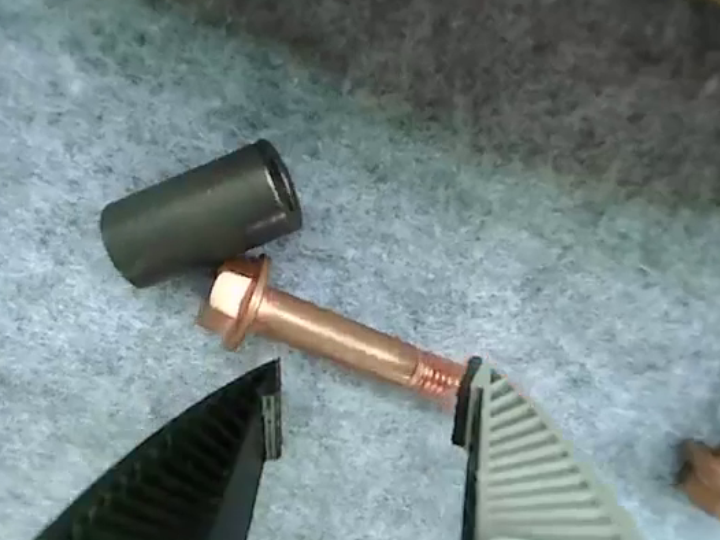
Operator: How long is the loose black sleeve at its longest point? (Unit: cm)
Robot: approximately 3.7 cm
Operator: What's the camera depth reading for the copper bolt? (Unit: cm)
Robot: approximately 12.7 cm
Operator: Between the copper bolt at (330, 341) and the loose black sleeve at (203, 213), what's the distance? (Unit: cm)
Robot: approximately 3.7 cm
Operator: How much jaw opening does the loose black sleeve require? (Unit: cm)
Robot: approximately 1.9 cm
